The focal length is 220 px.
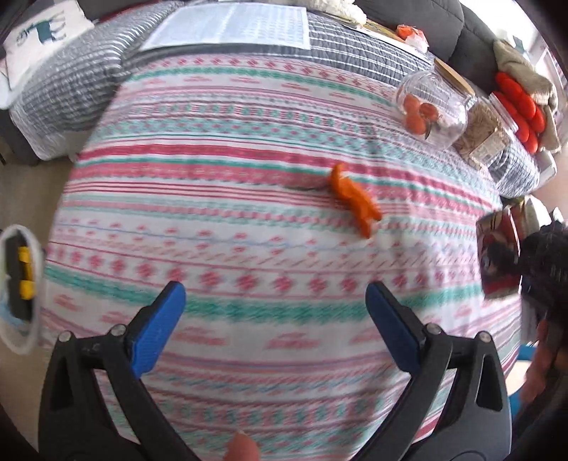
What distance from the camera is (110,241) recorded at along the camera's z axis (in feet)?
0.51

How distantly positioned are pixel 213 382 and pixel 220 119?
0.26 m

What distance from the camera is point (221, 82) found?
0.820ft

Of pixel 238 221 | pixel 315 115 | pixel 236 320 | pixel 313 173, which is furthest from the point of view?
pixel 315 115

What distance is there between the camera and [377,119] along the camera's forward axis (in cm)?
26.5

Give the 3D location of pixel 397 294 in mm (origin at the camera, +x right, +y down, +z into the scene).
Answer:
(114, 66, 173)

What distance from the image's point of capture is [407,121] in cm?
26.8

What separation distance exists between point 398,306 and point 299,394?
11.6cm

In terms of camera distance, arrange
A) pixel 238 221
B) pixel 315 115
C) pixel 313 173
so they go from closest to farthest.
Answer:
pixel 238 221, pixel 313 173, pixel 315 115

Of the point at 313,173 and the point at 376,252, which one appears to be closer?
the point at 376,252

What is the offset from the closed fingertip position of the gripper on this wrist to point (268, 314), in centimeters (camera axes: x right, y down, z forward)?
(-0.5, 3.4, 2.6)

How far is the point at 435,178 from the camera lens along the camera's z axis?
9.52 inches

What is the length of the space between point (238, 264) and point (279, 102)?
0.20 metres

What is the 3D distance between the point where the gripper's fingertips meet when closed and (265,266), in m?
0.04

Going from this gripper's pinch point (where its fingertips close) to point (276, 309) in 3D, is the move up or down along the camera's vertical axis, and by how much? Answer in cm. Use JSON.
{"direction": "down", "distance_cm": 3.1}

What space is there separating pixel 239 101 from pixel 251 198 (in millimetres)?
139

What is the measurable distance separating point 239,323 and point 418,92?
364 millimetres

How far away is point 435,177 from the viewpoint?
0.24 m

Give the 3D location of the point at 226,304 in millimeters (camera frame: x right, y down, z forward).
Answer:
(-37, 61, 154)

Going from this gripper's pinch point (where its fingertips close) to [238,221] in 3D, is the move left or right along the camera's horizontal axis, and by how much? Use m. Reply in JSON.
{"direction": "left", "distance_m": 0.030}

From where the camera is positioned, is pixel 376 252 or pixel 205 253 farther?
pixel 376 252

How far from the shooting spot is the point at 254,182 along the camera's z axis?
0.20 m

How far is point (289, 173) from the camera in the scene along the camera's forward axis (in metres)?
0.21

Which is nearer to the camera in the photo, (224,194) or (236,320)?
(236,320)

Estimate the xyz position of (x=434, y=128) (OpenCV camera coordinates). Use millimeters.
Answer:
(247, -146, 248)

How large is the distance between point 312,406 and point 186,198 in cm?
20.9

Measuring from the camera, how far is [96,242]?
0.498ft
